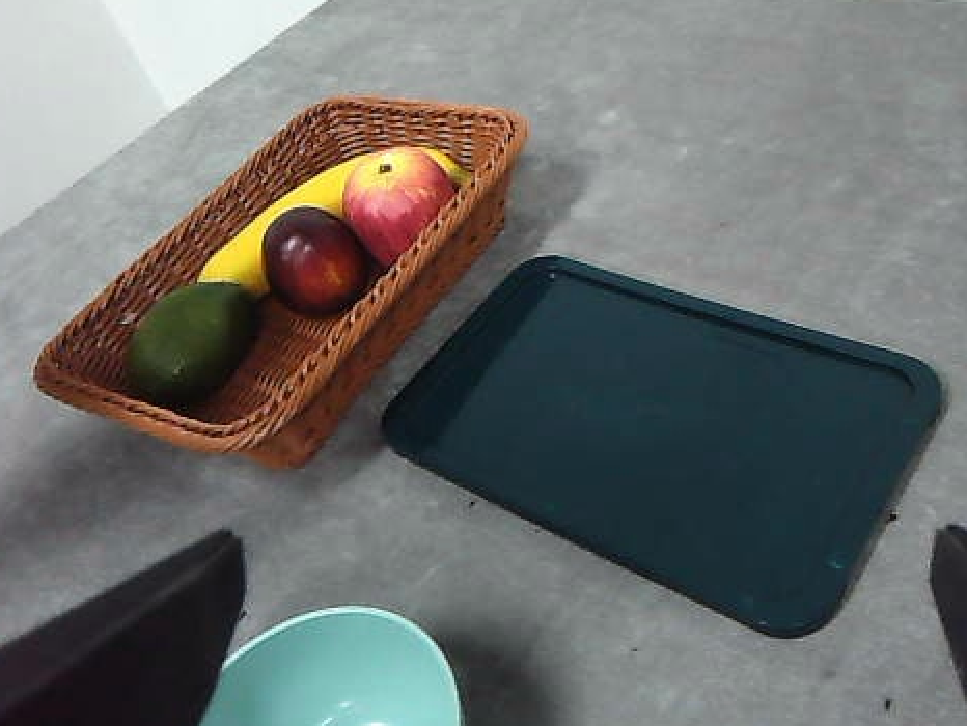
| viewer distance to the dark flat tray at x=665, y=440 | 48 centimeters. |
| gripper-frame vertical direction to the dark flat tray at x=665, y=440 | Down. |
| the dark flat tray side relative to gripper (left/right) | Right. |
